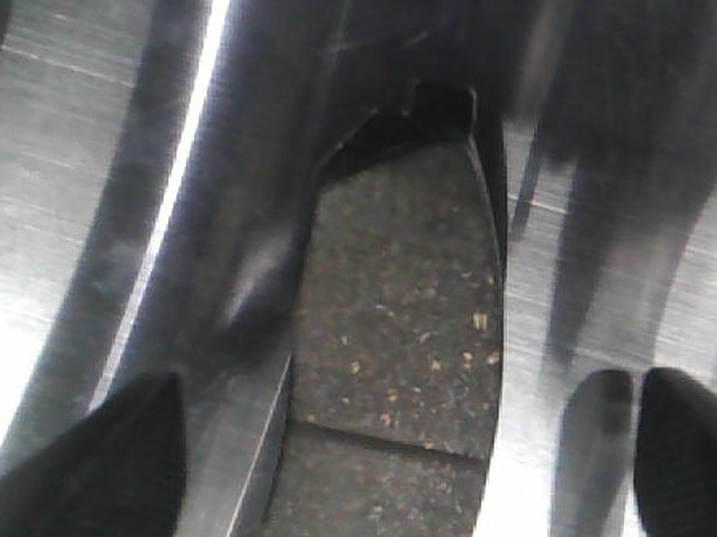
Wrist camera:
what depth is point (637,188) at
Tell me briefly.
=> Maybe 13.9 cm.
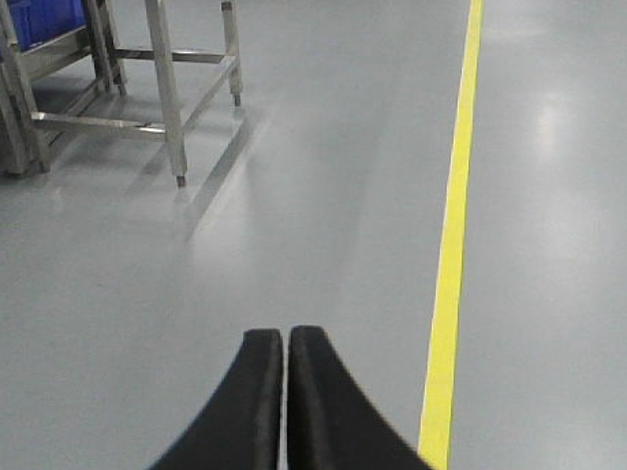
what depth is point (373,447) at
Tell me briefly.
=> Maybe 8.0 cm.
